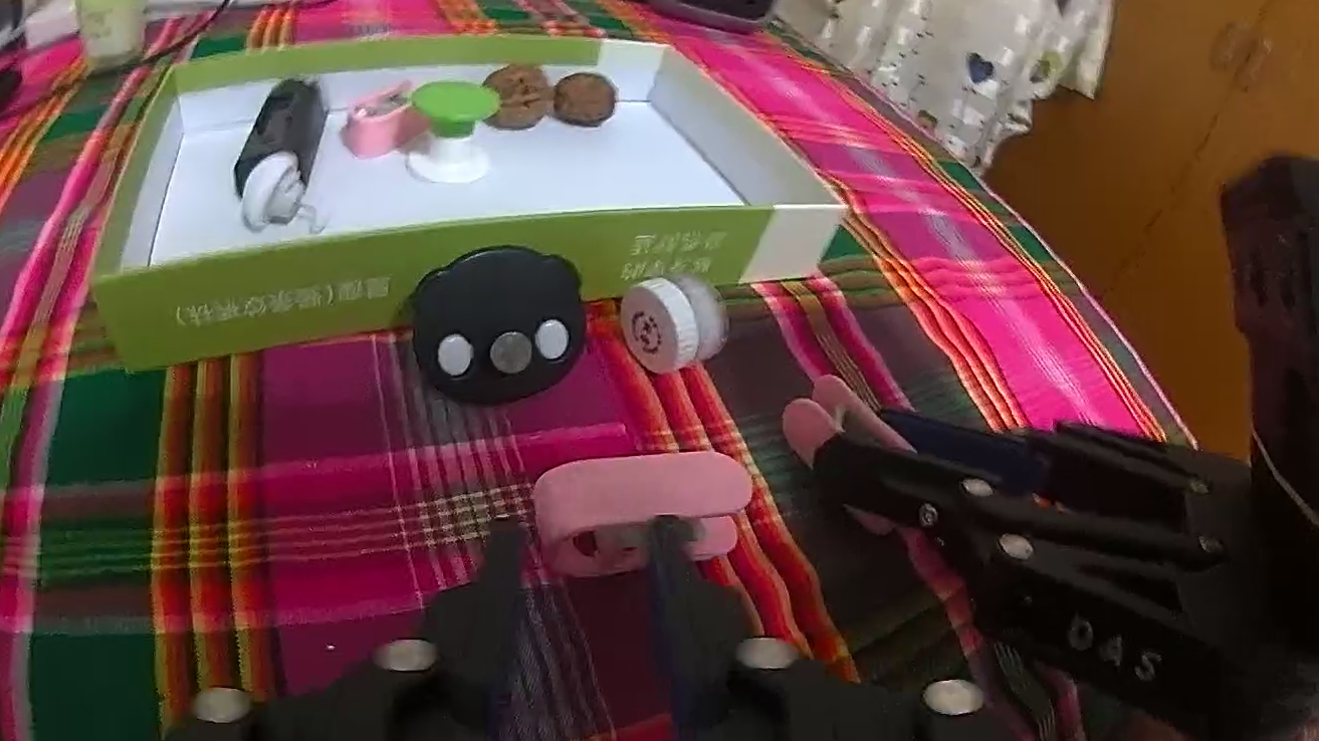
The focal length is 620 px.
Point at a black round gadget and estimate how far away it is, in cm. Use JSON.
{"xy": [495, 336], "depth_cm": 15.4}
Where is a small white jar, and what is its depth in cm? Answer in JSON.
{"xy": [670, 324], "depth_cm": 16.5}
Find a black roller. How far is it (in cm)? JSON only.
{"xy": [277, 147], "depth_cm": 18.6}
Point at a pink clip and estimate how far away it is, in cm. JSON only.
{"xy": [642, 503], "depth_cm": 12.7}
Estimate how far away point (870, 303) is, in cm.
22.9
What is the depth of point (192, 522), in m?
0.122
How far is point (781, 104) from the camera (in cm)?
35.8
